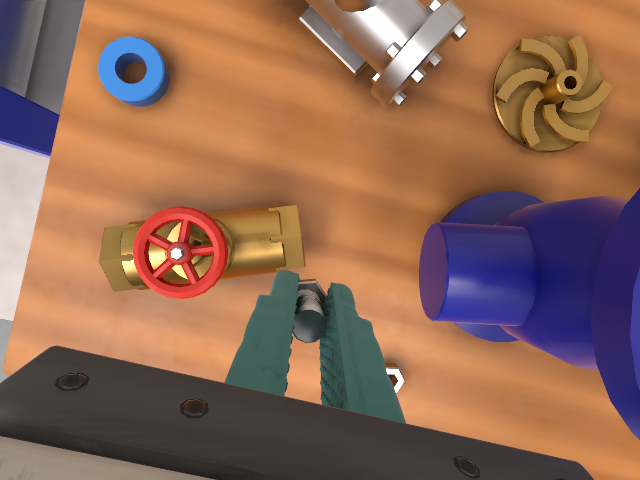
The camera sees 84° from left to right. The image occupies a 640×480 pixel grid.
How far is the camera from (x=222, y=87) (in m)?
0.321

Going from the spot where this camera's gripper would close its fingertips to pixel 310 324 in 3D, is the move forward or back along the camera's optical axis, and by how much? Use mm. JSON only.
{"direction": "back", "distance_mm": 30}

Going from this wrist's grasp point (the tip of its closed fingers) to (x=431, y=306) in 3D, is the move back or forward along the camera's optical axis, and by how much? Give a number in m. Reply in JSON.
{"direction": "forward", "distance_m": 0.059}

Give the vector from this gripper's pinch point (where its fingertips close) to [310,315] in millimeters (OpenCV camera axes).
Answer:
(1, 2, -30)

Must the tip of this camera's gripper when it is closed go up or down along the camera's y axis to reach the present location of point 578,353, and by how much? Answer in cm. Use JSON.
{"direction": "down", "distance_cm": 3.6}

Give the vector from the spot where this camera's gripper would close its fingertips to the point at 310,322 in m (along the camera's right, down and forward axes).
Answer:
(0.001, 0.005, -0.030)

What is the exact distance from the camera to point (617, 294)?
0.134m

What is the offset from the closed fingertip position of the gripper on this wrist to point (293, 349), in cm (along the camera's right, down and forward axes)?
(-1.9, 7.1, 14.9)

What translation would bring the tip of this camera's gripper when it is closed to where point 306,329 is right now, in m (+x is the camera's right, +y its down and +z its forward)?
(0.000, 0.008, -0.030)

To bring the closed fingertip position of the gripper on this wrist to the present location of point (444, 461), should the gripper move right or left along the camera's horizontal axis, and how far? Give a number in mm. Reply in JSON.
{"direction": "right", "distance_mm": 28}

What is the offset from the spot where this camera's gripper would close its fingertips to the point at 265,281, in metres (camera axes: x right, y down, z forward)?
(-0.045, 0.008, 0.145)

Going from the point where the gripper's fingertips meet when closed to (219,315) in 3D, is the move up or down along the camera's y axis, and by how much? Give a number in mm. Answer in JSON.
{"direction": "down", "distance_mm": 39}

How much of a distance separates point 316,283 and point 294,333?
0.160ft

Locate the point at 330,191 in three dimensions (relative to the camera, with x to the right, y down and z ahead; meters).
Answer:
(0.010, -0.045, 0.331)

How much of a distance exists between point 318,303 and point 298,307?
1.4cm

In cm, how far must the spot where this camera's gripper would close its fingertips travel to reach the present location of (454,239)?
10.2

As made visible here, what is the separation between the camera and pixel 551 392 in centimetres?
35.3

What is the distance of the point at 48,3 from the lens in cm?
88.8

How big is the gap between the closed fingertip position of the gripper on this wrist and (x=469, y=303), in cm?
10.3
